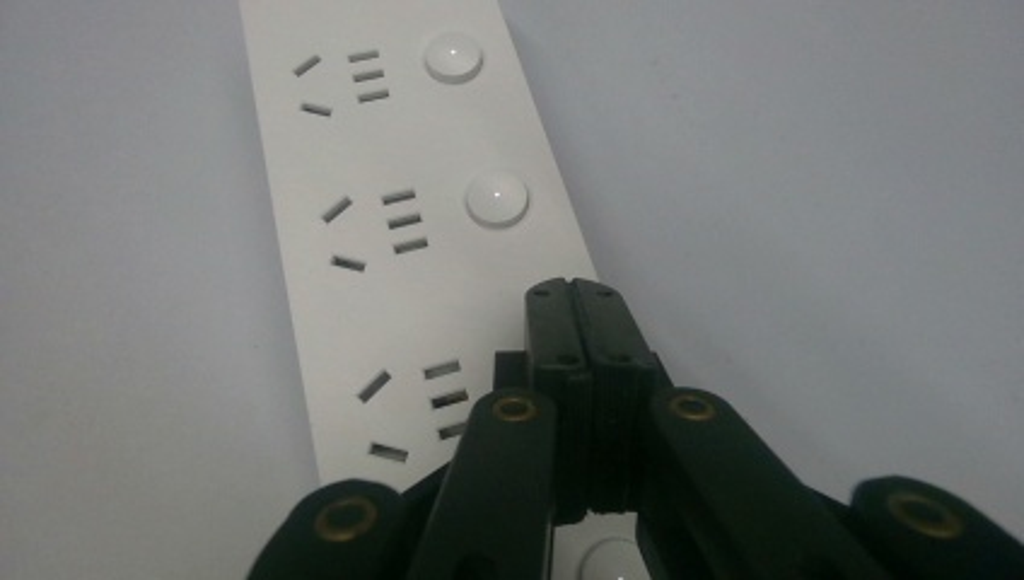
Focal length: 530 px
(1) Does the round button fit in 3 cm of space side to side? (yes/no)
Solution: yes
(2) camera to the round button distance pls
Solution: roughly 12.1 cm
